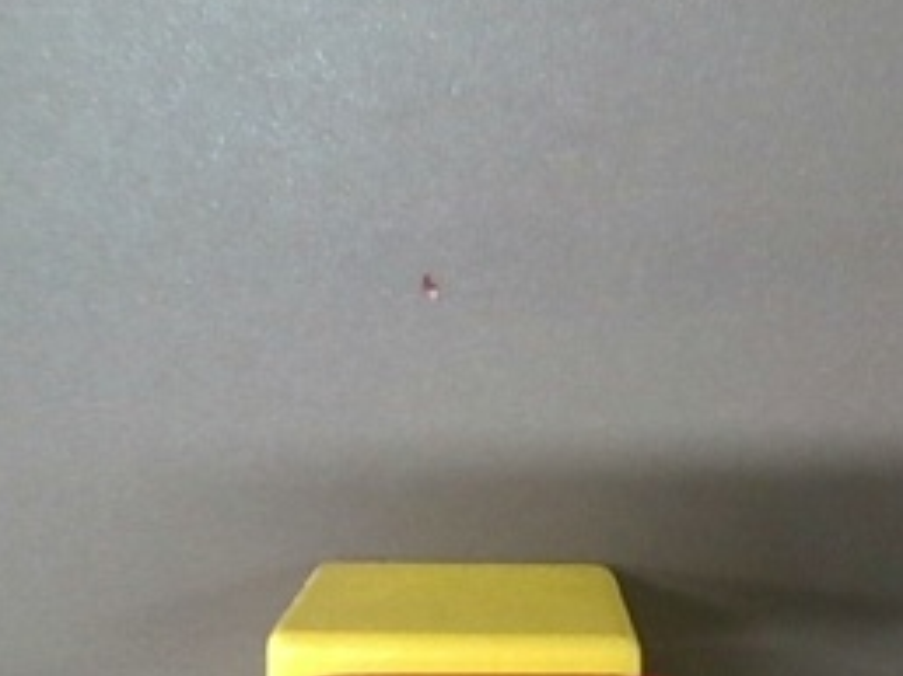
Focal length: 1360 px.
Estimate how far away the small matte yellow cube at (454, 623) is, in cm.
19.3
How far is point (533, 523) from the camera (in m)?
0.22
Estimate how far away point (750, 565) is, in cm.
22.0
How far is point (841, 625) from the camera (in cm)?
22.2
